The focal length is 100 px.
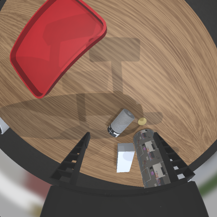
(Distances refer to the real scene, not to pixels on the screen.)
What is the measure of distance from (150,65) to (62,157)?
0.329 meters

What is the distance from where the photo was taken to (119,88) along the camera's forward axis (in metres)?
0.162

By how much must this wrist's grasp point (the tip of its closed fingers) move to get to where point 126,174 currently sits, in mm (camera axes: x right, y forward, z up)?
(37, 141, -192)

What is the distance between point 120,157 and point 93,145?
0.069 m

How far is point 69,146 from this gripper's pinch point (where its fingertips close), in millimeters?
155

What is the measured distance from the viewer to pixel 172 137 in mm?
213

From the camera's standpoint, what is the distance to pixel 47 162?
5.770ft

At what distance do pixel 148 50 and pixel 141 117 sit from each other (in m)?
0.126

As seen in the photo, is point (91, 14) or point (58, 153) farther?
point (58, 153)

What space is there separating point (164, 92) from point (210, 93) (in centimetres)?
15.4

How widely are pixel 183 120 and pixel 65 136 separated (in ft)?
0.952

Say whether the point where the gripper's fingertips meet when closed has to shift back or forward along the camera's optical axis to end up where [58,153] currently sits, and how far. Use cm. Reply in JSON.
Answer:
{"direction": "forward", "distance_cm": 9.7}

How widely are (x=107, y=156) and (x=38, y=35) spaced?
12.55 inches

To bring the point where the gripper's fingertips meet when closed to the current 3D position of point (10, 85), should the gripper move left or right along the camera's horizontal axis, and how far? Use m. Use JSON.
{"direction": "left", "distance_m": 0.273}

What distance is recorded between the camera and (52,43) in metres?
0.125

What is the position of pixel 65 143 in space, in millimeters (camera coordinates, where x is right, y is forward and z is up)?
(-113, 229, -91)

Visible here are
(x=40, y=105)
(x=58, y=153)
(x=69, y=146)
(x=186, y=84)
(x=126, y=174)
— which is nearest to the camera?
(x=186, y=84)

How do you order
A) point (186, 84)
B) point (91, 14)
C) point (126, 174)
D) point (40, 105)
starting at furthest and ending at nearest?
point (126, 174)
point (40, 105)
point (186, 84)
point (91, 14)

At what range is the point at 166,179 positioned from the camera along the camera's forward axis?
3.60 inches

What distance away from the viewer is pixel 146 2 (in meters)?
0.088

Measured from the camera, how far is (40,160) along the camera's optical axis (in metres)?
1.781

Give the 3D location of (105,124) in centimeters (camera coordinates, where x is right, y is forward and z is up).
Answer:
(-0.7, 19.6, -3.1)

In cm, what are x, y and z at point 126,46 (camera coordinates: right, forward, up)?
(2.7, 13.1, 9.6)

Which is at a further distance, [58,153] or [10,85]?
[58,153]

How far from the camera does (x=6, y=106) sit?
0.186 m

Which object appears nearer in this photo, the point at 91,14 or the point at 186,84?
the point at 91,14

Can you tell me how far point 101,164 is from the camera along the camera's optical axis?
0.265 m
